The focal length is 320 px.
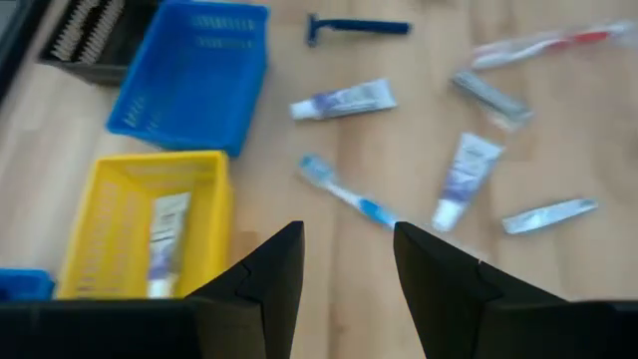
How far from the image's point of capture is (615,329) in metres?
0.035

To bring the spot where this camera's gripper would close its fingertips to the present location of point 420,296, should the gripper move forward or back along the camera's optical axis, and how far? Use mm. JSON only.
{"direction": "back", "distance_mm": 25}

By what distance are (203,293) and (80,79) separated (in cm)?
39.7

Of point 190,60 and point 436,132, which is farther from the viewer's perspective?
point 190,60

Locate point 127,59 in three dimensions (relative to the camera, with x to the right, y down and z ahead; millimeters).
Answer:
(-226, -143, 372)

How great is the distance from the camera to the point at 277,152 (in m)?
0.317

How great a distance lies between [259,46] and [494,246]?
0.279 m

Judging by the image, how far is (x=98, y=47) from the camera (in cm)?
36.8

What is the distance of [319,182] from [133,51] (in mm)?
281

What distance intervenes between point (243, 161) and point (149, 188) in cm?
9.0

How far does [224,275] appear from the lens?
7.0cm

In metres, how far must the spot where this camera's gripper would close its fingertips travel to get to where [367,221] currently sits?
0.180

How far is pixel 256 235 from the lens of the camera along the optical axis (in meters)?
0.289

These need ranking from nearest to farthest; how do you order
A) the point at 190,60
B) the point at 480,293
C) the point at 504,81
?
1. the point at 480,293
2. the point at 504,81
3. the point at 190,60

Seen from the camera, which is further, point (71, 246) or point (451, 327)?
point (71, 246)

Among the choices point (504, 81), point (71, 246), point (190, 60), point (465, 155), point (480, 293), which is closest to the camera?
point (480, 293)

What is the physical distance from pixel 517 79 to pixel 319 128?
20.7cm

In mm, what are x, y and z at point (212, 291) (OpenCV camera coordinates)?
(-21, 21, 63)

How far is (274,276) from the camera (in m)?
0.069

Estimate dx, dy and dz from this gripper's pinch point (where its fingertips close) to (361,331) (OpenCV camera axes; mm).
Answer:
(22, 100, 146)

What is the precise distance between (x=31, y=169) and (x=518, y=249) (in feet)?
1.564

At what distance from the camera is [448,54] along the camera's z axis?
1.121ft

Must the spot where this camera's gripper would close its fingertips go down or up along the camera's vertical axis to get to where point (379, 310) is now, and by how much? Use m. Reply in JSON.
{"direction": "down", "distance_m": 0.085}

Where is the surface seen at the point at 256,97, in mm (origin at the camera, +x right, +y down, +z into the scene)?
(-66, -87, 329)

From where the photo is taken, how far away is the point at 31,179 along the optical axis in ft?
1.075

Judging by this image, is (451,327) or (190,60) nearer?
(451,327)

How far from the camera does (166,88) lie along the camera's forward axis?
33.2 centimetres
